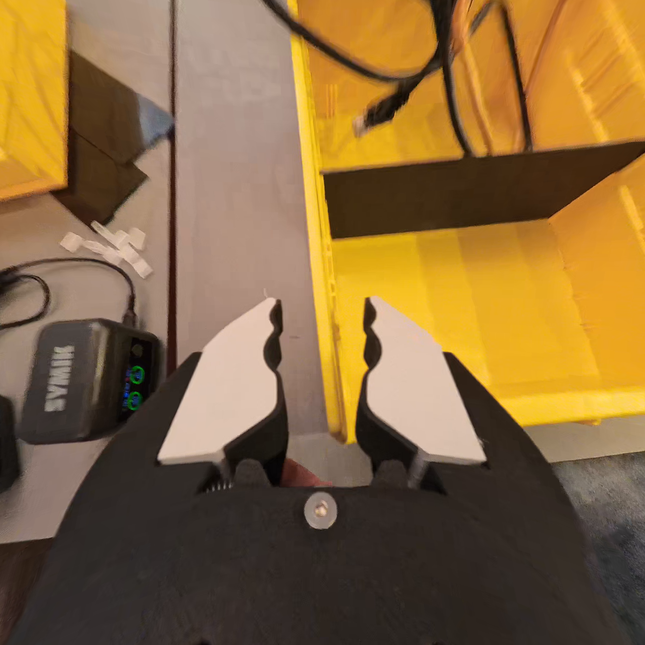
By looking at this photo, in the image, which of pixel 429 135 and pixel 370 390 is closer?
pixel 370 390

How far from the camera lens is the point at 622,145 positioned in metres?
0.154

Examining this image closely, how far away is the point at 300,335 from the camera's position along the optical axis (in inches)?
8.41

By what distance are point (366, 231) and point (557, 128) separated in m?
0.169

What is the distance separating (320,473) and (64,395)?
0.543 ft

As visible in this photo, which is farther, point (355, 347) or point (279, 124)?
point (279, 124)

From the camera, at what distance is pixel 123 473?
2.29 inches

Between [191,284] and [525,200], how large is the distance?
266 millimetres

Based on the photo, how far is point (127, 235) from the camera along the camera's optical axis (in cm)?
24.5

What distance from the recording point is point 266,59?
28.1 cm

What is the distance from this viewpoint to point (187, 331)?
0.217 metres

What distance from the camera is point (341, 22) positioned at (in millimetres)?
200

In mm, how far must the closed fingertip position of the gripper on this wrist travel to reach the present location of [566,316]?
200

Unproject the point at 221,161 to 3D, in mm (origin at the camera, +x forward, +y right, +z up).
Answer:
(254, -95, 151)

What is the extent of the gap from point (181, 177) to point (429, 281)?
0.242 meters

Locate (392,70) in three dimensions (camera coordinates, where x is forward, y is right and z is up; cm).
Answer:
(23.1, 6.0, 21.6)

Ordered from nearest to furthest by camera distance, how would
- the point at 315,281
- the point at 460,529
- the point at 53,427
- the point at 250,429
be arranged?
the point at 460,529, the point at 250,429, the point at 315,281, the point at 53,427

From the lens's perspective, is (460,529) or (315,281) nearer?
(460,529)

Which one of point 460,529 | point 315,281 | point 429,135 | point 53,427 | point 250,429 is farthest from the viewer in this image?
point 429,135

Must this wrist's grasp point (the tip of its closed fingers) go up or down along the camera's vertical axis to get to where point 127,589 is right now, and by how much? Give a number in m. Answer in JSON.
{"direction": "down", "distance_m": 0.050}

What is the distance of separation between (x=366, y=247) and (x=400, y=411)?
17.7cm

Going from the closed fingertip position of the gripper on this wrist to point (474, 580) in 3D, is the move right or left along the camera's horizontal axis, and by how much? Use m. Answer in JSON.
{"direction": "right", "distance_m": 0.023}

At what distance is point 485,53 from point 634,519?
395 mm

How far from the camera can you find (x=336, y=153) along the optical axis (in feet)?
0.806

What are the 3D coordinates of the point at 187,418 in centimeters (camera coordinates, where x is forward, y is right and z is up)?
(7.0, -3.5, -2.5)

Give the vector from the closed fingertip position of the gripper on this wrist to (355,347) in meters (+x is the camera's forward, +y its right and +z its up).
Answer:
(0.064, 0.025, -0.030)

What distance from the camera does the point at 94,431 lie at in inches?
6.30
